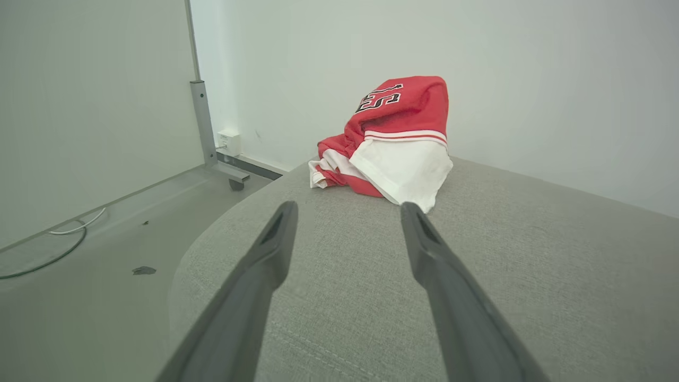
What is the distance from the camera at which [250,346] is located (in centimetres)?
6.3

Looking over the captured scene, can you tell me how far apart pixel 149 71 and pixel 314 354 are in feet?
2.89

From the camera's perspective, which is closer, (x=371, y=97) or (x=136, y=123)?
(x=371, y=97)

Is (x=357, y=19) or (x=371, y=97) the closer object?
(x=371, y=97)

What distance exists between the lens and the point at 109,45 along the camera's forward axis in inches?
25.17

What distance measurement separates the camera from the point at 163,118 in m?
0.81

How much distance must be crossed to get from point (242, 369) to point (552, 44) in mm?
763

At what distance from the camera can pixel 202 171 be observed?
1140mm

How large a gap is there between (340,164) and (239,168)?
2.857ft

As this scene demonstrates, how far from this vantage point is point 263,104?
95.1 cm

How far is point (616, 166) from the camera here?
574mm

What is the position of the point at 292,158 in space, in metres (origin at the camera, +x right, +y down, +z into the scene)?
(-0.181, -0.092, 0.991)

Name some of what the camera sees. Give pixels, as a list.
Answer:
- cable [67,232]

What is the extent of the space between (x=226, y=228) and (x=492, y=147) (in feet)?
2.16

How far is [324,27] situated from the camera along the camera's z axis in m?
0.74

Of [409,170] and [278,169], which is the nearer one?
[409,170]

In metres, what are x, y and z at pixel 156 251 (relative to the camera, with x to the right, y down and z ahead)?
(-0.531, 0.200, 0.742)

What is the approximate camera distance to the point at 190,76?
84.7cm
